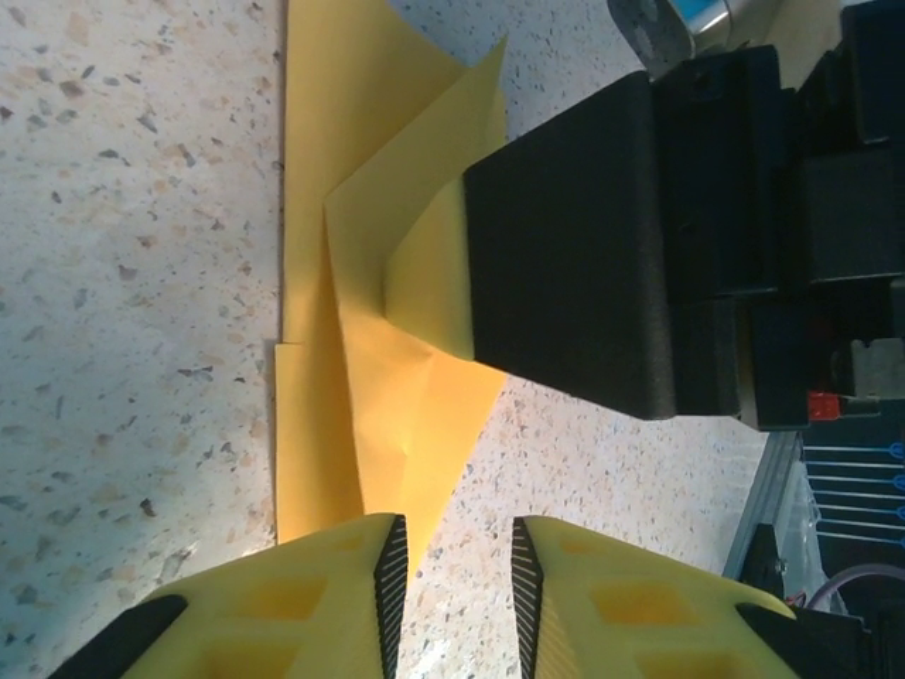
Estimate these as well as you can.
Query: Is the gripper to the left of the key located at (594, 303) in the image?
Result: not in this picture
Query: In the end effector's frame, where vertically is the sheet located at (354, 354) compared with the gripper's line of pointing? Roughly is fine.
Result: 6 millimeters up
